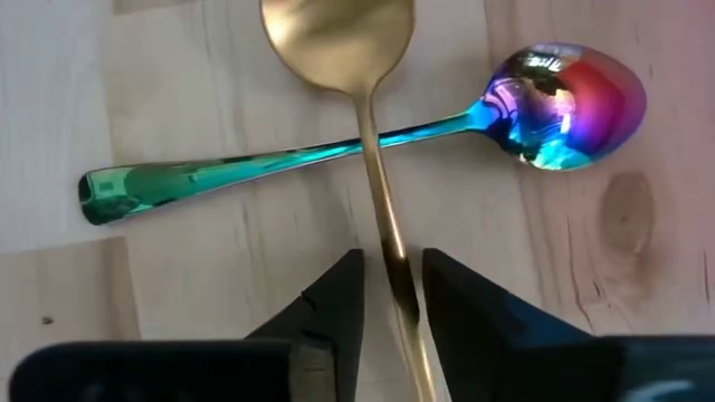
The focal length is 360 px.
In the wrist camera frame, the gripper points at the iridescent green-handled spoon located at [560, 109] by going up.
The gold spoon located at [339, 38] is at a depth of 94 millimetres.
With the gripper as reference, the gold spoon located at [339, 38] sits to the left.
The vertical component of the gold spoon located at [339, 38]'s offset from the gripper axis, in the wrist image, is 62 millimetres up.
